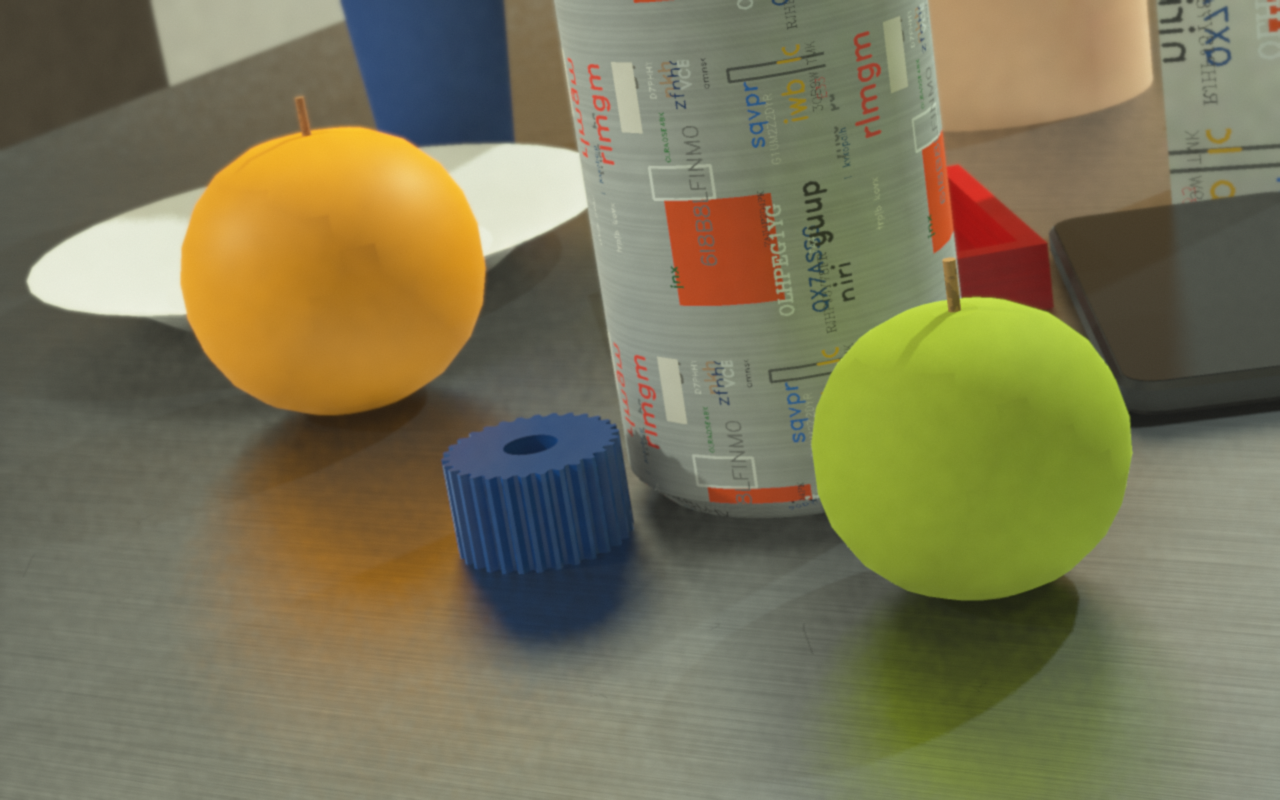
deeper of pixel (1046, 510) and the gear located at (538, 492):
gear located at (538, 492)
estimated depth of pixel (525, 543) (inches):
19.6
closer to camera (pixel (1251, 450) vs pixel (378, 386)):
pixel (1251, 450)
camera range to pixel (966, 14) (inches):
31.6
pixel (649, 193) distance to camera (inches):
19.1
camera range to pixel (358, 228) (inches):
22.8
